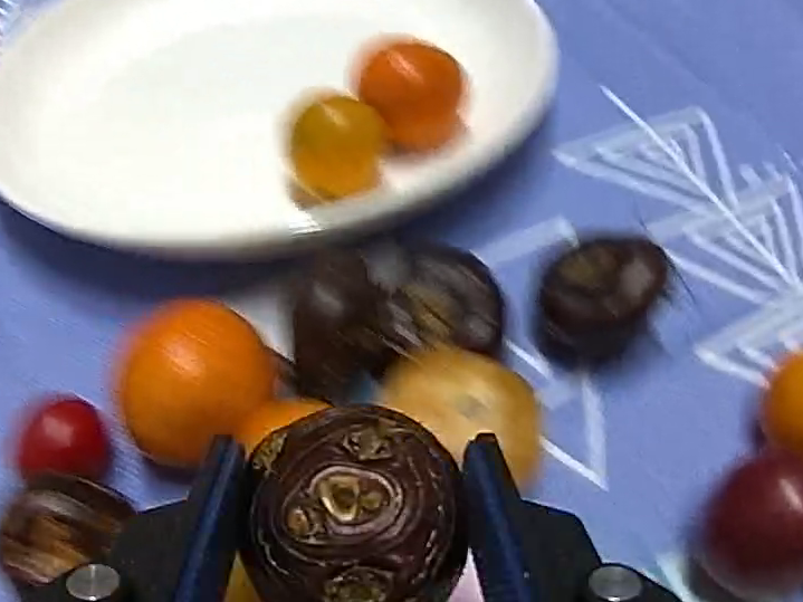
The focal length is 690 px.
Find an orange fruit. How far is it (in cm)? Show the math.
Position in the image: (196, 369)
Edges: (129, 430), (248, 323)
Span in pixels = √((248 - 129)² + (430 - 323)²) = 160 px
Physical span ≈ 4.1 cm
Depth = focal length × physical span / span in pixels = 690 × 4.1 / 160 = 17.7 cm
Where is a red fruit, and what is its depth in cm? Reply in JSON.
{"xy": [773, 515], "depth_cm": 13.0}
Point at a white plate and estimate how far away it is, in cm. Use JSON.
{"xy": [134, 112], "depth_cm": 29.7}
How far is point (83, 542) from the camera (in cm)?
15.0
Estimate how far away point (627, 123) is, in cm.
27.8
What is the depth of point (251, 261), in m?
0.239
